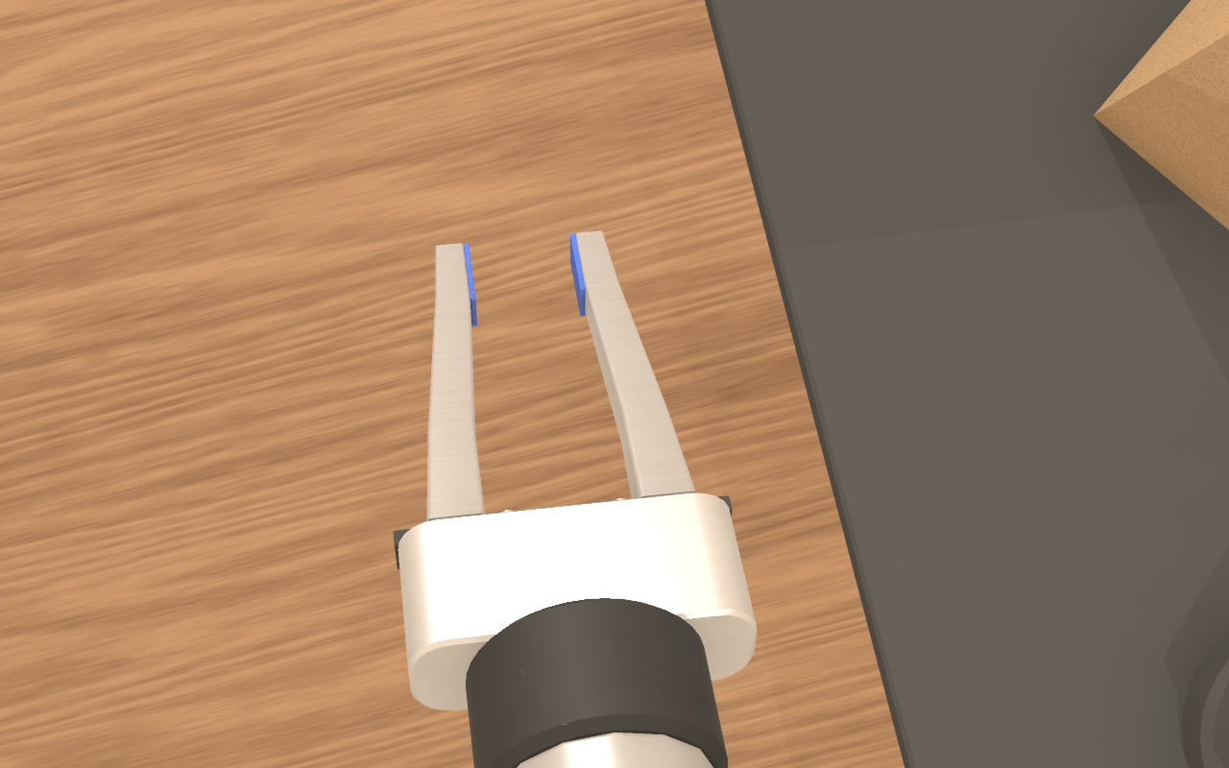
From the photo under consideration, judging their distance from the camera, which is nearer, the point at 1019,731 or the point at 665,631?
the point at 665,631

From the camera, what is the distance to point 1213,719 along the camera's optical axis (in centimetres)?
79.8

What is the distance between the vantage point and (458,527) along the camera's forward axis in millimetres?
550

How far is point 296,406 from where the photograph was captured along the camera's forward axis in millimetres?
1519

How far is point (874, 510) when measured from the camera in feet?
2.73

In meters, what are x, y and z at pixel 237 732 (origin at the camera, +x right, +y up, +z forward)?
(-0.305, -0.282, 1.516)

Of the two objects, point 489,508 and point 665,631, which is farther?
point 489,508

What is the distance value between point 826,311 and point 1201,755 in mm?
249

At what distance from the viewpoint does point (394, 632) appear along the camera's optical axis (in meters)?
1.52

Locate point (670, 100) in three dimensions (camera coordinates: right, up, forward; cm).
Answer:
(4.6, 23.0, 152.0)

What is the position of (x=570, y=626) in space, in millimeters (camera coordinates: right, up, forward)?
(-12, -66, 507)

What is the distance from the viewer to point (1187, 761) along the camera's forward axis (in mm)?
828

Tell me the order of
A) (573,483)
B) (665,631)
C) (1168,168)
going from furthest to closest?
(573,483)
(1168,168)
(665,631)

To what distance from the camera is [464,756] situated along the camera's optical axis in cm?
151.5

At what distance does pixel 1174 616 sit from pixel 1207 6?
267mm

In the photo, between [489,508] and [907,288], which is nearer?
[907,288]

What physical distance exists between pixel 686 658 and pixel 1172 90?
353mm

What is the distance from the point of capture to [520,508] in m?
1.52

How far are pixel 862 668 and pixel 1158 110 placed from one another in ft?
2.70

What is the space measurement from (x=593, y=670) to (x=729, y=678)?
3.396 ft

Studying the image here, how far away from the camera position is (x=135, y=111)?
4.991 ft

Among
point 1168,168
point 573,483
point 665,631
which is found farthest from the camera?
point 573,483

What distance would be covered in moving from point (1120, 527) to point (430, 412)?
0.38 meters
